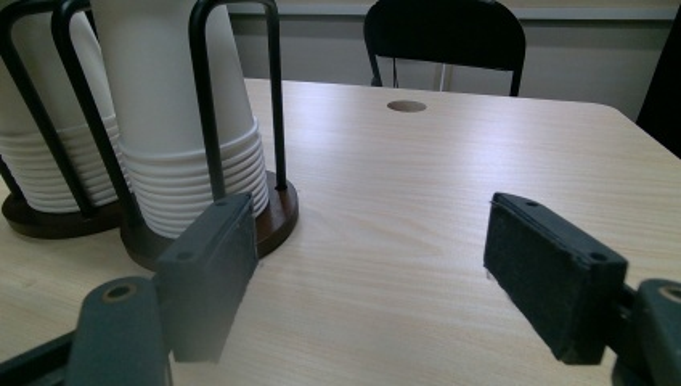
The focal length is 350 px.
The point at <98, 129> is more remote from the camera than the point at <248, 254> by 0.074 m.
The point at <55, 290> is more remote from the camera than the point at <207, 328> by 0.104 m.
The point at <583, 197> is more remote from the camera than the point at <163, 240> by 0.059 m.
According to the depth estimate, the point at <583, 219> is 0.227 m from the camera.
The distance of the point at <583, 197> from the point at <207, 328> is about 0.273 m.
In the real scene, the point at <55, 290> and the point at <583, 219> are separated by 0.312 m, point to point.
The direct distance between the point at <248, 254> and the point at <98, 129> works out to 0.131 m.
